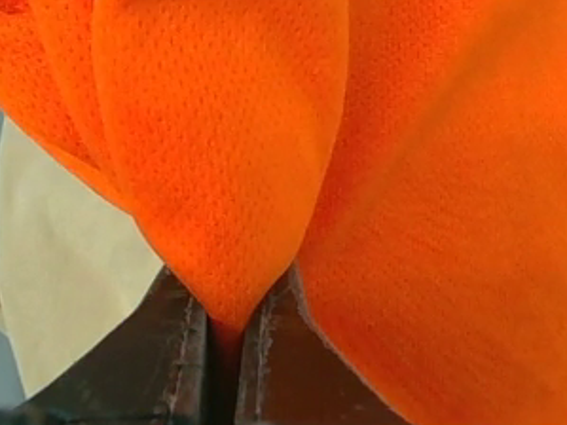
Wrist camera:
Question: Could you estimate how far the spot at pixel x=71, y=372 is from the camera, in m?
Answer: 0.090 m

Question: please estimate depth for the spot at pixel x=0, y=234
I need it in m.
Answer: 0.345 m

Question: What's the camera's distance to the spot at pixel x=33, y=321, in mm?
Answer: 344 mm

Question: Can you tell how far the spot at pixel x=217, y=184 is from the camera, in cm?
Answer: 10.4 cm

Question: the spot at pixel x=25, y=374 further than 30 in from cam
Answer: no

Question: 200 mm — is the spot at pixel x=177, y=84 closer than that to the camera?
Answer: yes

